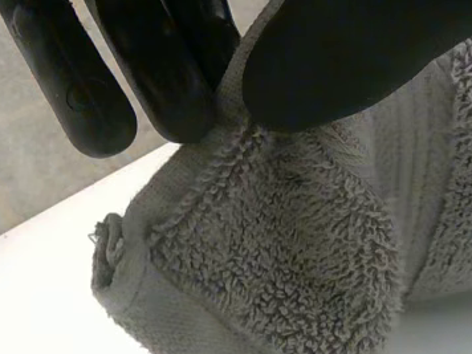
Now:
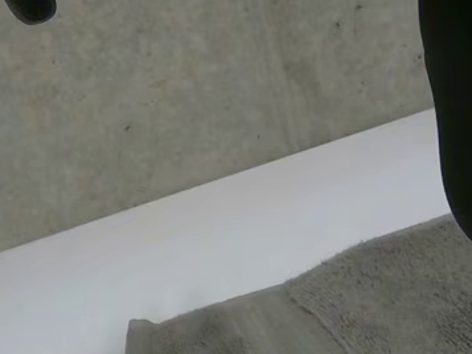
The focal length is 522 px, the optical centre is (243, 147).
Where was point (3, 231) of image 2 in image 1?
[68, 176]
